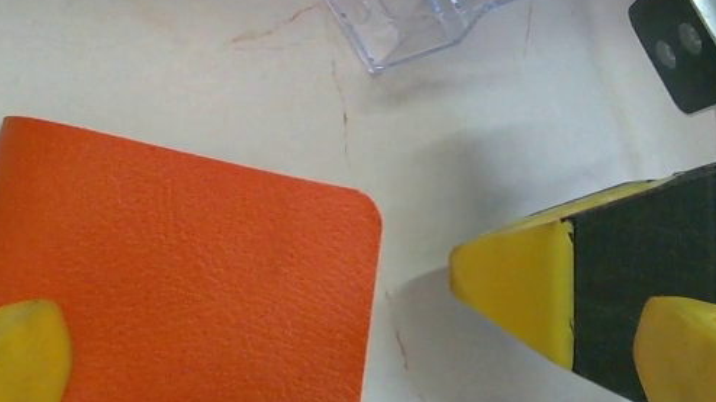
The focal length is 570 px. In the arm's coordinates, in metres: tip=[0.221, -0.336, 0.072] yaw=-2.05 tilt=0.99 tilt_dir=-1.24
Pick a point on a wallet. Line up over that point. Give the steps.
Wallet: pixel (165, 269)
Where the gripper would land: (282, 319)
Error right in the picture ≈ -0.018 m
Error up in the picture ≈ 0.010 m
Picture right, in the arm's axes = (cos(yaw), sin(yaw)) = (cos(-2.05), sin(-2.05)) = (-0.461, -0.887)
Picture up, in the arm's axes = (-sin(yaw), cos(yaw)) = (0.887, -0.461)
Move = error right × picture right + error up × picture up = -0.018 × (-0.461, -0.887) + 0.010 × (0.887, -0.461) = (0.017, 0.011) m
New position = tip + move = (0.221, -0.336) + (0.017, 0.011) = (0.238, -0.325) m
Length of the move = √(0.017² + 0.011²) = 0.02025 m
Lined up before moving (within 0.02 m)? 0.02025 ≥ 0.02, so no
